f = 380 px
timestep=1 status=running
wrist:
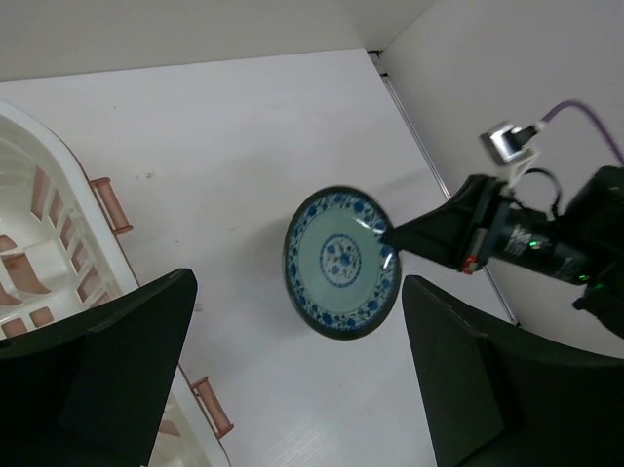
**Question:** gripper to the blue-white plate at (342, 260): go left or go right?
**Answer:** right

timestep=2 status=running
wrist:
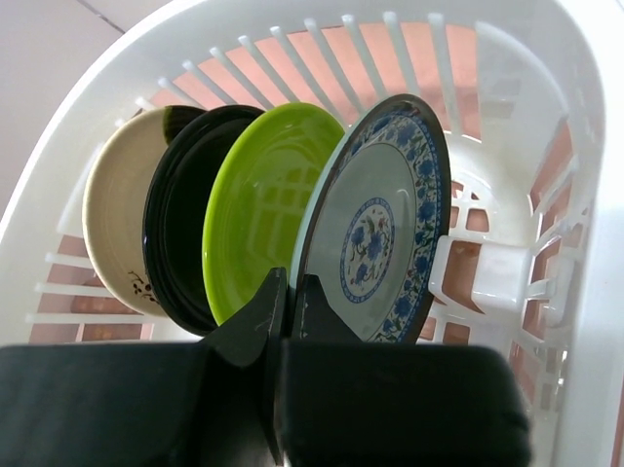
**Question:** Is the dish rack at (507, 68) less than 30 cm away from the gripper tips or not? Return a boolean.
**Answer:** True

